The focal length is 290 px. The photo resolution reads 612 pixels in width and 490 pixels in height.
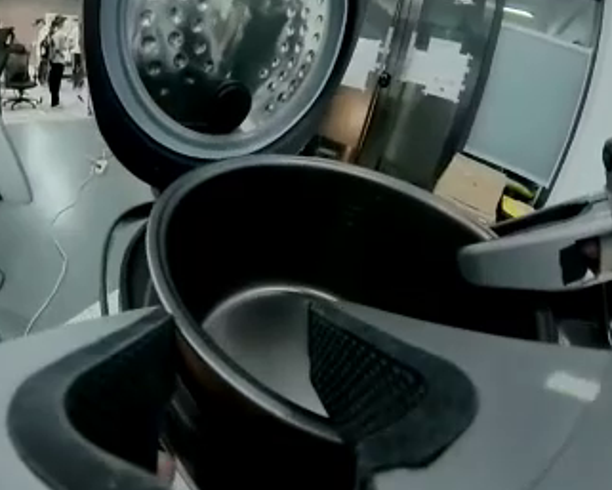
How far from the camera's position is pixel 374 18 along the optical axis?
235.1cm

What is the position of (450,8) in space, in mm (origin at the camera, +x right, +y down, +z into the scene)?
(1465, -2008, 2009)

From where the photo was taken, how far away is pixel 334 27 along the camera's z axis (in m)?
0.234

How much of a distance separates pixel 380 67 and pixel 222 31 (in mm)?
2995

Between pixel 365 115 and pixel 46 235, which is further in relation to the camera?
pixel 365 115

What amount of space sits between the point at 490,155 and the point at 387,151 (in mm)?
992

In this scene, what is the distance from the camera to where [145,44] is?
0.434 feet

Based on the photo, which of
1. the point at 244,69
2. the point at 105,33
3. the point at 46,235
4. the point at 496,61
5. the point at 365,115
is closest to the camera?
the point at 105,33

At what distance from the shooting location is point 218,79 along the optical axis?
19.3cm

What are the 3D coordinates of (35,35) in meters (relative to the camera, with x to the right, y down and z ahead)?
(-6.023, -4.469, 3.455)

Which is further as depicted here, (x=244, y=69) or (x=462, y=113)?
(x=462, y=113)

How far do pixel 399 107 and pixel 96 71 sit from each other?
9.895ft

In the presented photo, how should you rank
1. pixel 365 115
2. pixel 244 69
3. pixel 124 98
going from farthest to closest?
1. pixel 365 115
2. pixel 244 69
3. pixel 124 98

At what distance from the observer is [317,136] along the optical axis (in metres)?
3.226

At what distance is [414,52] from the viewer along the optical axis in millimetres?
2349

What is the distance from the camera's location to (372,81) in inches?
104.66

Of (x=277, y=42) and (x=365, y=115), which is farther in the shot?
(x=365, y=115)

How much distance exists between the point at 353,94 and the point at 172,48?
308.8cm

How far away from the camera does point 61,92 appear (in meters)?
3.580

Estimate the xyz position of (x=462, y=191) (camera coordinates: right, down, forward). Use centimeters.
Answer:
(121.0, -35.5, 214.7)

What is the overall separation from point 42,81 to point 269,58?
245.71 inches

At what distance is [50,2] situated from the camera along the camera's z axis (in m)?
3.302

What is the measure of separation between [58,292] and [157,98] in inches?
56.31
